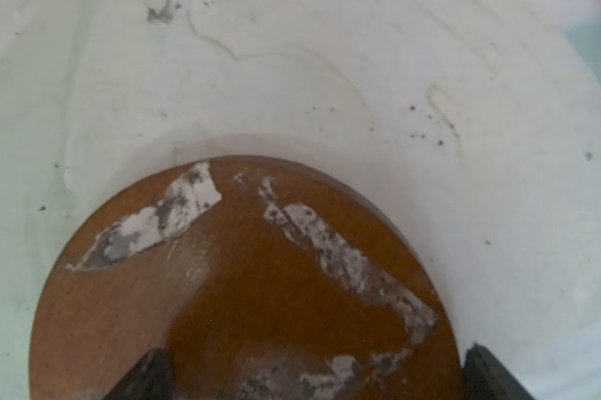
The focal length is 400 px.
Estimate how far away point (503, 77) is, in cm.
9.6
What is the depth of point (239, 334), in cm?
9.2
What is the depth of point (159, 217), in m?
0.092
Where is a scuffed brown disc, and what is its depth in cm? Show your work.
Location: (287, 301)
Edges: (32, 335), (452, 335)
Apparent size = 452 - 32 = 420 px
Physical size ≈ 10.0 cm
Distance = focal length · physical size / apparent size = 400 · 10.0 / 420 = 9.5 cm
